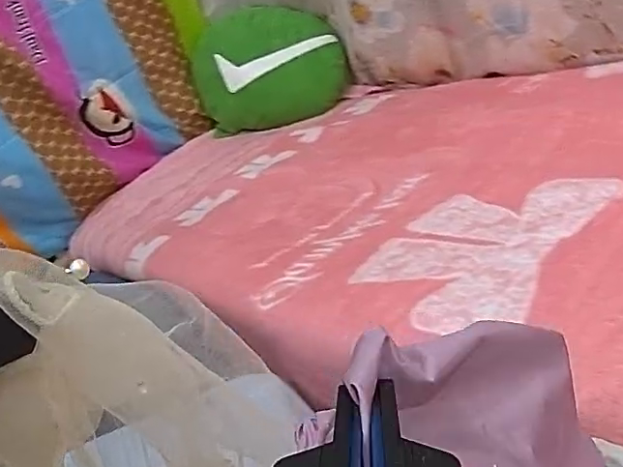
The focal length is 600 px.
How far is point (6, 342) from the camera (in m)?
0.134
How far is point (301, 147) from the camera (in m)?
1.080
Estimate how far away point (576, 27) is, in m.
0.900
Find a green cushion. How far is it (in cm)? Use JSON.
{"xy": [264, 67], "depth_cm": 125.7}
